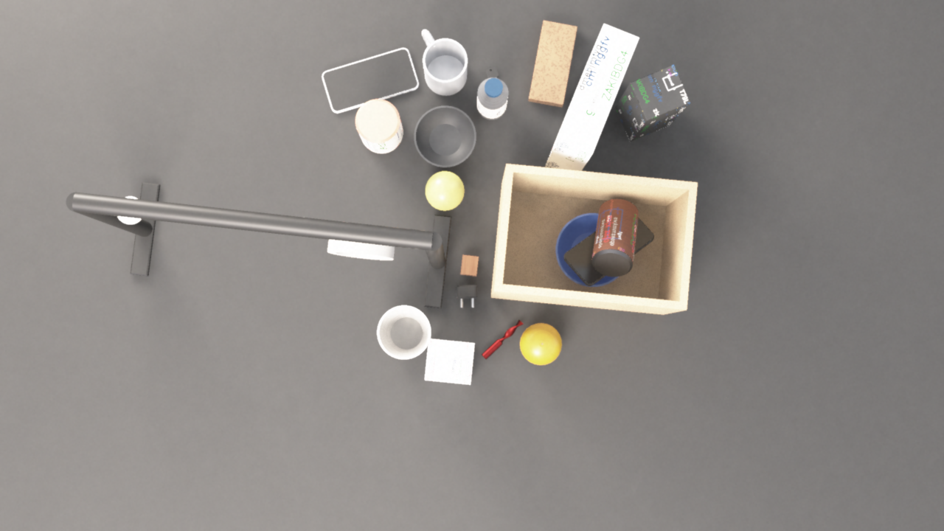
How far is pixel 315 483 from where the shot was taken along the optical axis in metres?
2.080

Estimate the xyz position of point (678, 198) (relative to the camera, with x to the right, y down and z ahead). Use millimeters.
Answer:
(338, -109, 1990)

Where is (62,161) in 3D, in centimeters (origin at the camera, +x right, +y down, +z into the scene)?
(-71.3, -18.2, 211.8)

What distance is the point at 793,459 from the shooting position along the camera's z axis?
6.855 feet

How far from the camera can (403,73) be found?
2125 mm

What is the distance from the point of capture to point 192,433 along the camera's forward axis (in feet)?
6.841

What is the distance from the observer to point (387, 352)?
2.002m

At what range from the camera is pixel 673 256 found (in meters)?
1.985

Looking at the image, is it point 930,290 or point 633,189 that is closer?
point 633,189

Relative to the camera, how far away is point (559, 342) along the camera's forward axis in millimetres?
2050

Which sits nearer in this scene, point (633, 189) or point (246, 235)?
point (633, 189)

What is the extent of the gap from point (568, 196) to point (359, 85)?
16.28 inches

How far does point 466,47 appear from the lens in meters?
2.137

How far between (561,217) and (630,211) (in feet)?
0.516

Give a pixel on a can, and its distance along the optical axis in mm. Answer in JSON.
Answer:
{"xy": [615, 237], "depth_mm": 1950}

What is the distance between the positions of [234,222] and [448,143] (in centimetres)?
52.5

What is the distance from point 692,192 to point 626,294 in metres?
0.273
